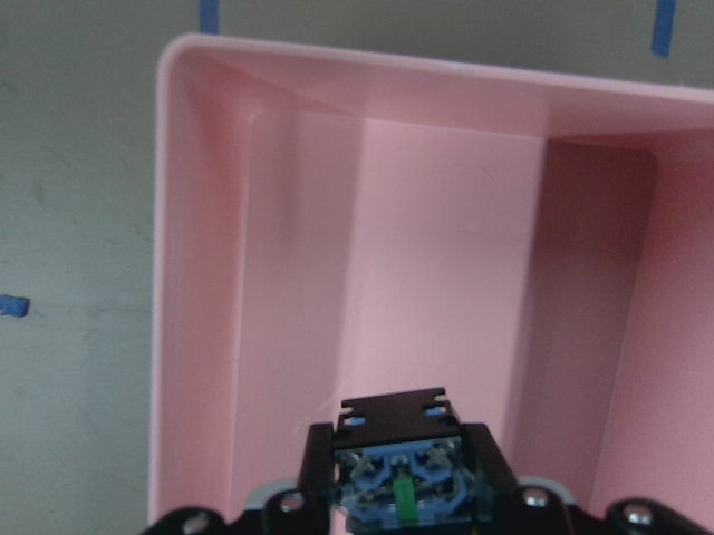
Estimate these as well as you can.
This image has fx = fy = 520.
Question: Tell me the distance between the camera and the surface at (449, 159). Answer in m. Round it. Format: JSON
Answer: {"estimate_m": 0.27}

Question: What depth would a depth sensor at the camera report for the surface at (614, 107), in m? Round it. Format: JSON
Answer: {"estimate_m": 0.19}

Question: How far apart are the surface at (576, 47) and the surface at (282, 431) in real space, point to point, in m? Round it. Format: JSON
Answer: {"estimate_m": 0.26}

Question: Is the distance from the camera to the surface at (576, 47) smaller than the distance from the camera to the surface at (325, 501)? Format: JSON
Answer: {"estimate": false}

